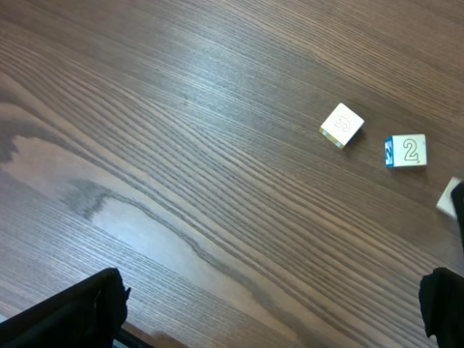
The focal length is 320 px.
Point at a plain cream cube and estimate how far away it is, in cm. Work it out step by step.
Location: (341, 125)
Edge pixels: (329, 139), (353, 111)
Apparent span = √((353 − 329)² + (139 − 111)²) = 37 px
Real span ≈ 3.5 cm
Distance from the camera = focal length × real span / apparent span = 320 × 3.5 / 37 = 30.3 cm
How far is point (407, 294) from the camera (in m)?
0.317
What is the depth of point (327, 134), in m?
0.302
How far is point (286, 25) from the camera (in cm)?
33.3
